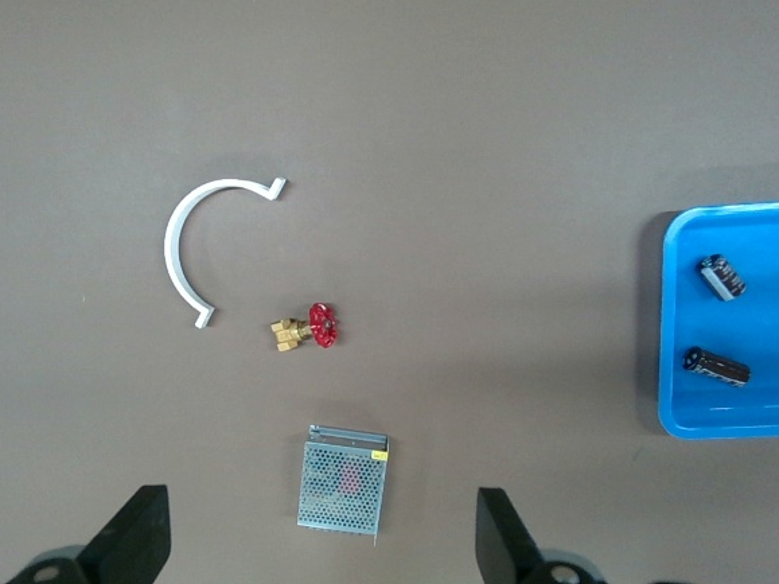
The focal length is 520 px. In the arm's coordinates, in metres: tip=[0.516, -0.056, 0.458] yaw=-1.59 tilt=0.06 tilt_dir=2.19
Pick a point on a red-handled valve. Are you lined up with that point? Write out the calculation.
Red-handled valve: at (322, 327)
Going straight down, the gripper lands at: (367, 322)
Offset right in the image ~ -0.049 m
Offset up in the image ~ 0.000 m
Image right, in the arm's axes = (cos(yaw), sin(yaw)) = (cos(-1.59), sin(-1.59)) = (-0.019, -1.000)
Image up, in the arm's axes = (-sin(yaw), cos(yaw)) = (1.000, -0.019)
Move = offset right * image right + offset up * image up = -0.049 * (-0.019, -1.000) + 0.000 * (1.000, -0.019) = (0.001, 0.049) m
Goal = tip + move = (0.516, -0.056) + (0.001, 0.049) = (0.517, -0.007) m
Length of the move = sqrt(0.001**2 + 0.049**2) = 0.049 m
Lined up (within 0.02 m)? 0.049 >= 0.02, so no
